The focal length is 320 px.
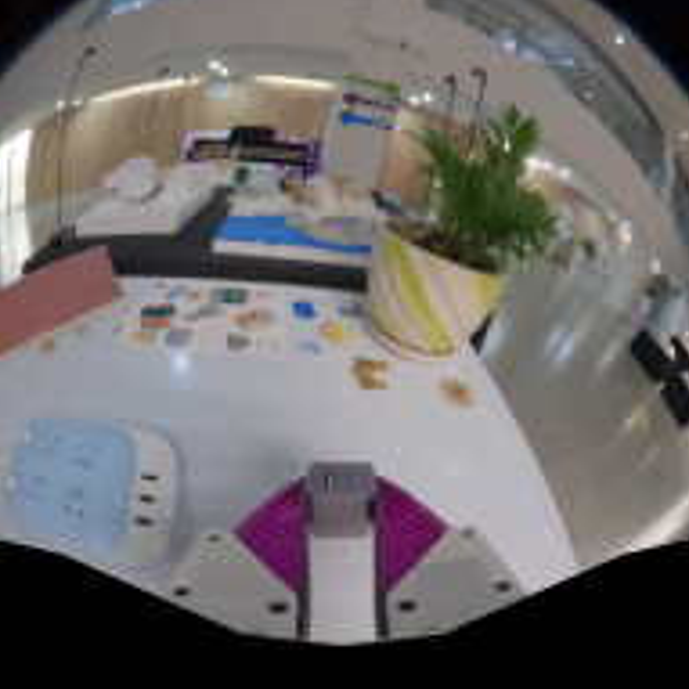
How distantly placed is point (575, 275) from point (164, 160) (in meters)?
7.963

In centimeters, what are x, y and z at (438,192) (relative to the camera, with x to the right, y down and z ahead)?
(10.5, -17.1, 31.5)

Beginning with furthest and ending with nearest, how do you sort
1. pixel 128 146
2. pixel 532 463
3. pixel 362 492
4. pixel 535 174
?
1. pixel 535 174
2. pixel 128 146
3. pixel 532 463
4. pixel 362 492

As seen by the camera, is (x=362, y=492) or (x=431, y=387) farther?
(x=431, y=387)

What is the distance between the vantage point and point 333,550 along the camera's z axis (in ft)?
0.656

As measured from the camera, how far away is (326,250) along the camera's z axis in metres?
0.634

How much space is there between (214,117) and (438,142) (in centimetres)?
519.2

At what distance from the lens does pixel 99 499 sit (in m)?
0.148

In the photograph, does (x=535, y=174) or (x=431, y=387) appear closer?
(x=431, y=387)

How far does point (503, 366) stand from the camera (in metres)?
2.071

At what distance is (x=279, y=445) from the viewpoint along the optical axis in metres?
0.268

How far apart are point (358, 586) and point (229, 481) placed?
0.132 metres

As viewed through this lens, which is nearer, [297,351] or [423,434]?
[423,434]

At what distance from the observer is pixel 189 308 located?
0.396 metres

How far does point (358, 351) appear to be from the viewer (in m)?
0.404

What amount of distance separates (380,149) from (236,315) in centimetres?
321.4

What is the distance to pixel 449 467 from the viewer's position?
0.287m

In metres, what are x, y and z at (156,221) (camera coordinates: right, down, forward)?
(-0.466, -0.312, 0.641)

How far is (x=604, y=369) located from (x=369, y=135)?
3595 millimetres

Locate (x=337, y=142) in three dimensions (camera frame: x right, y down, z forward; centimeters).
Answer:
(-7.2, -210.7, 279.0)

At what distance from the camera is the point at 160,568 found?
14.9cm

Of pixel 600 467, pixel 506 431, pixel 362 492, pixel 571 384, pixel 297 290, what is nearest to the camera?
pixel 362 492

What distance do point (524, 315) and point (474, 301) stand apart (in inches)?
127.54
